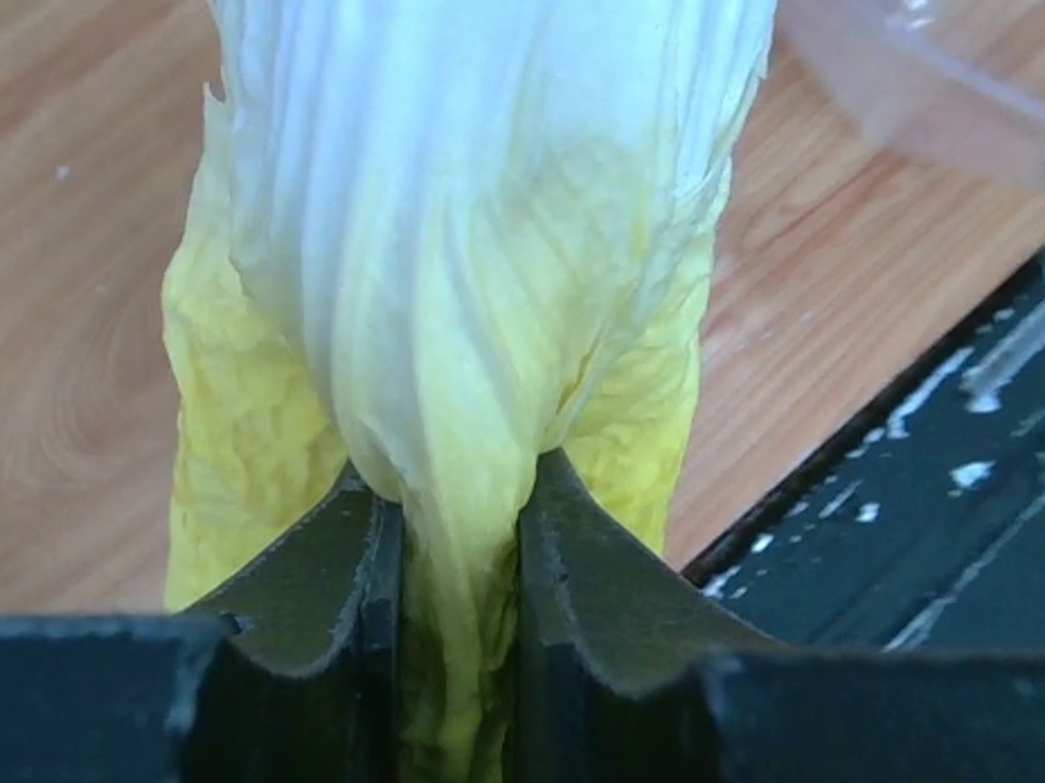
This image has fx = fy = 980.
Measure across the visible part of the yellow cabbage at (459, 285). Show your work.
Actual size ≈ 7.4 cm
Edges: (181, 246), (699, 320)
Size in pixels = √((699 - 181)² + (320 - 246)²) = 523 px
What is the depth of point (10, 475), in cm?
30.9
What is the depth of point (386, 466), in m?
0.103
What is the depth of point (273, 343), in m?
0.128
